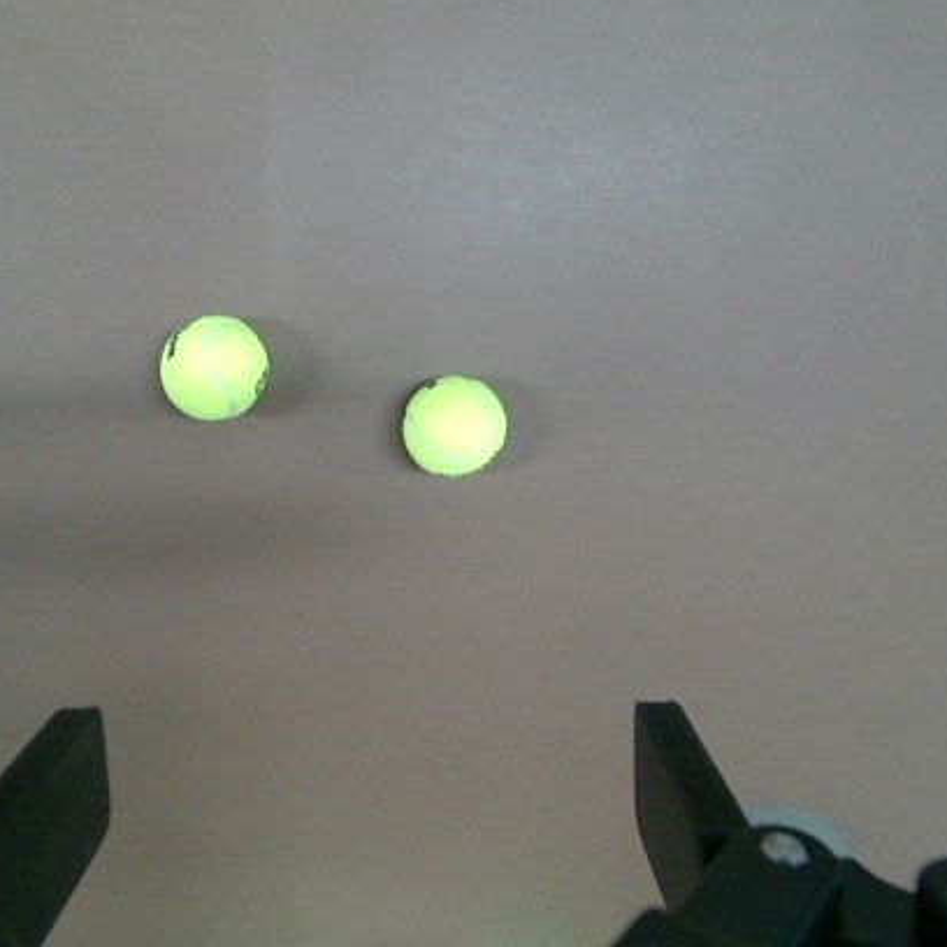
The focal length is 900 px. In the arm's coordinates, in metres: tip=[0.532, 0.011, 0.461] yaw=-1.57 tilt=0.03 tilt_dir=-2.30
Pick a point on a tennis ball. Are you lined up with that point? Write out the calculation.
Tennis ball: pixel (217, 365)
Going straight down, the gripper lands at: (392, 389)
Offset right in the picture ≈ -0.106 m
Offset up in the picture ≈ 0.025 m
Picture right, in the arm's axes = (cos(yaw), sin(yaw)) = (cos(-1.57), sin(-1.57)) = (0.001, -1.000)
Picture up, in the arm's axes = (-sin(yaw), cos(yaw)) = (1.000, 0.001)
Move = offset right × picture right + offset up × picture up = -0.106 × (0.001, -1.000) + 0.025 × (1.000, 0.001) = (0.025, 0.106) m
New position = tip + move = (0.532, 0.011) + (0.025, 0.106) = (0.557, 0.117) m
Length of the move = √(0.025² + 0.106²) = 0.109 m
Lined up (within 0.02 m)? 0.109 ≥ 0.02, so no
